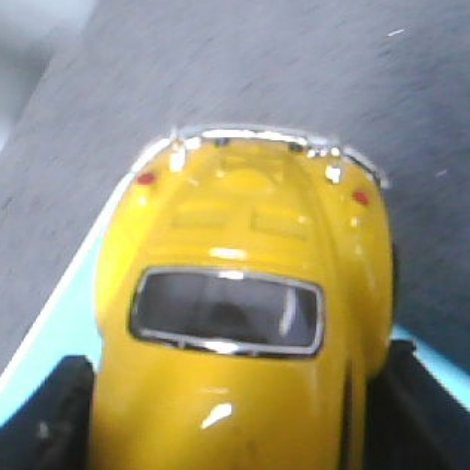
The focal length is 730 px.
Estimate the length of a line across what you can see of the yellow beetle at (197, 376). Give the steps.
Real span: about 3.8 cm
Endpoints: (97, 371), (368, 385)
Span in pixels = sqrt((368 - 97)^2 + (385 - 371)^2) = 271 px
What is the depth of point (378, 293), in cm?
10.8
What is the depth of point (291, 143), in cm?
11.8
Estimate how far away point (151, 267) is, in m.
0.099
